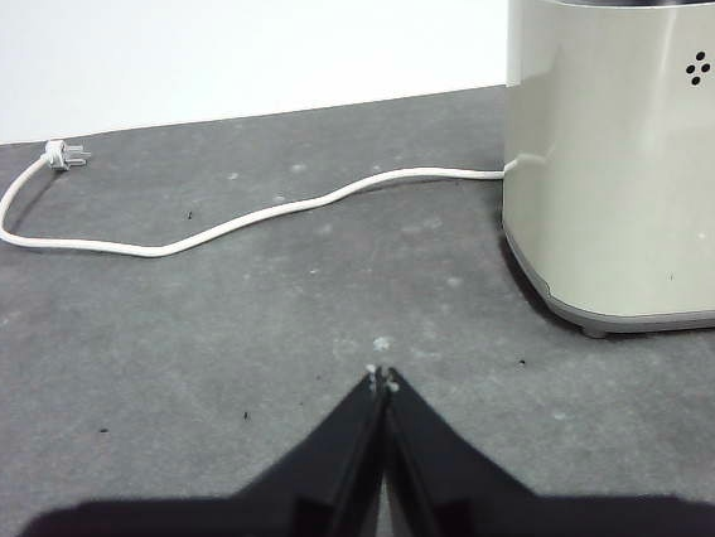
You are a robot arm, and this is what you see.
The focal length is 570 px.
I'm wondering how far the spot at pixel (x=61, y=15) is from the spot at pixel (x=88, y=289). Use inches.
16.2 in.
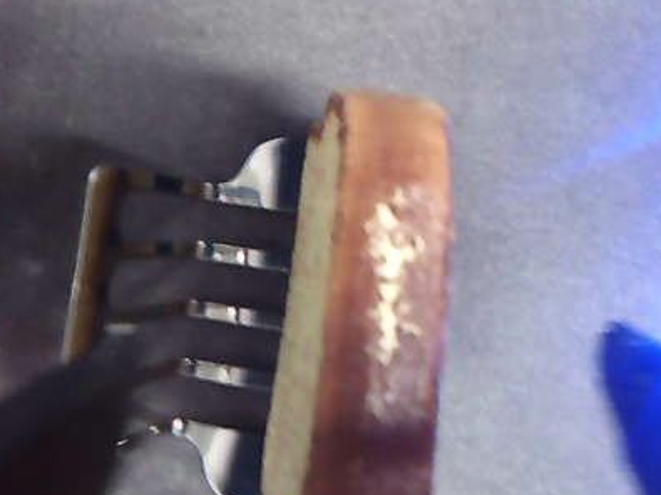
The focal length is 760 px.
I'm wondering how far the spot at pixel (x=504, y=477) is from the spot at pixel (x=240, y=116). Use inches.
5.7 in.
